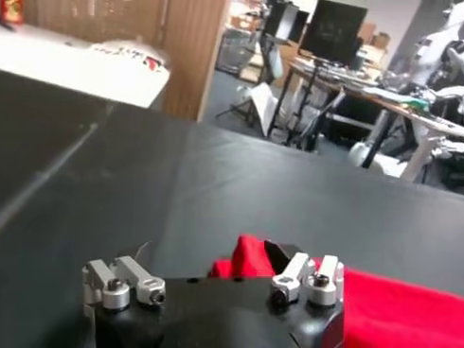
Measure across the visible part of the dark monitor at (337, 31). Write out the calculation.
Physical size ≈ 30.9 cm
Opposite edges: (310, 23), (356, 37)
Apparent size = √((356 - 310)² + (37 - 23)²) = 48 px
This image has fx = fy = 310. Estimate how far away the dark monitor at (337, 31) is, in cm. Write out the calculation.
Depth = focal length × physical size / apparent size = 310 × 30.9 / 48 = 199.6 cm
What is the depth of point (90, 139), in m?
0.440
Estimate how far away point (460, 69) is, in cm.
236.7
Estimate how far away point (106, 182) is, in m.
0.359
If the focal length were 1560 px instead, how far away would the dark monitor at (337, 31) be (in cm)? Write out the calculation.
Depth = focal length × physical size / apparent size = 1560 × 30.9 / 48 = 1004.2 cm
